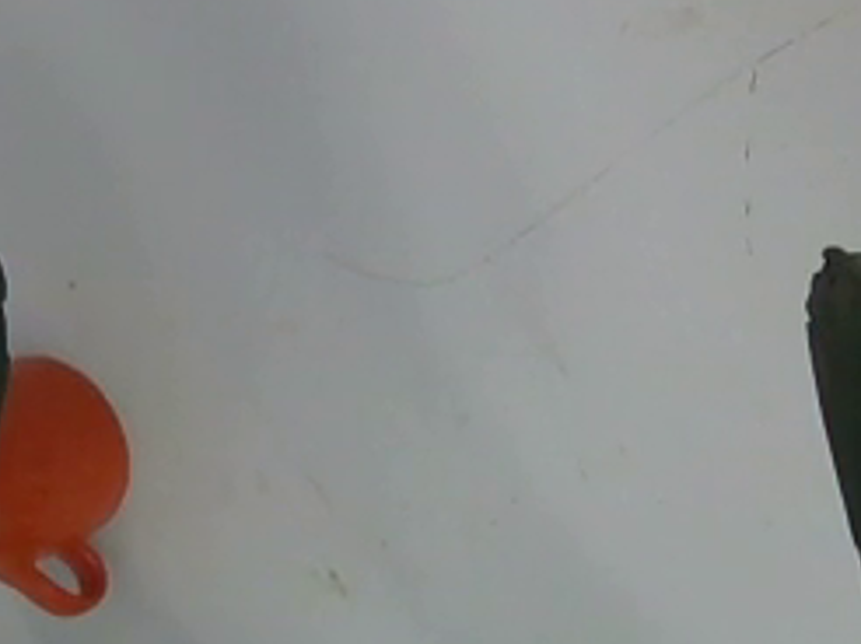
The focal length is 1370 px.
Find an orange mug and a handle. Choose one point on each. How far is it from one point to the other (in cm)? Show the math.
Orange mug: at (57, 470), depth ≈ 42.7 cm
Handle: at (82, 558), depth ≈ 45.0 cm
Offset in the image plane ≈ 3.5 cm
Depth offset = 45.0 - 42.7 = 2.3 cm
Straight-line distance = √(offset in the image plane² + depth offset²) = √(3.5² + 2.3²) = 4.2 cm
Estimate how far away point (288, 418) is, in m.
0.430
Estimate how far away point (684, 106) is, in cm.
37.2
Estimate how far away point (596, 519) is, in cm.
39.8
